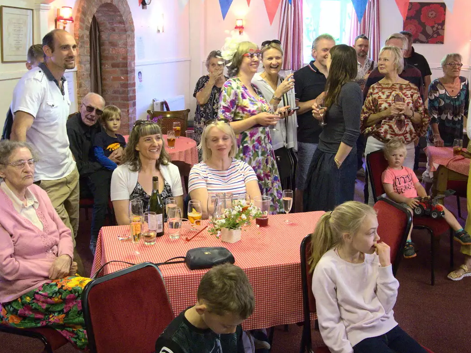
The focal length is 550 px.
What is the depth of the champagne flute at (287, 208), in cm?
300.4
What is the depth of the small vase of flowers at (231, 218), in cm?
269.5
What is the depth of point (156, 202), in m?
3.080
